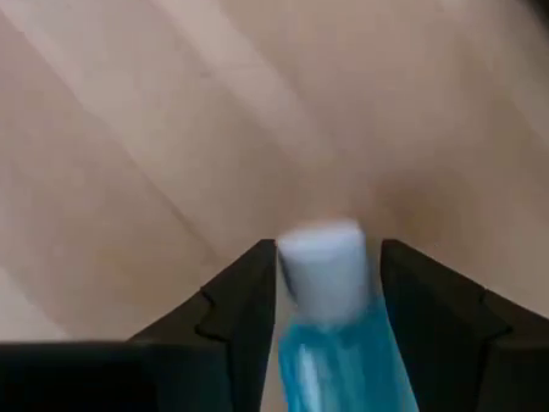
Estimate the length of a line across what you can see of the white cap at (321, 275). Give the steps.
Real size ≈ 2.3 cm
Opposite edges: (287, 283), (367, 266)
Size in the image = sqrt((367 - 287)^2 + (283 - 266)^2) = 82 px
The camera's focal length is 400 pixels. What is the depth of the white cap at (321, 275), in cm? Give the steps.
Distance from the camera = focal length * real size / size in the image = 400 * 2.3 / 82 = 11.2 cm
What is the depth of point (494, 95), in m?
0.116
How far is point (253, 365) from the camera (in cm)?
7.2
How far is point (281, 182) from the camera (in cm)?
11.5
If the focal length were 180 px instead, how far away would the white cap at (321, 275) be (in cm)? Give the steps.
Distance from the camera = focal length * real size / size in the image = 180 * 2.3 / 82 = 5.0 cm
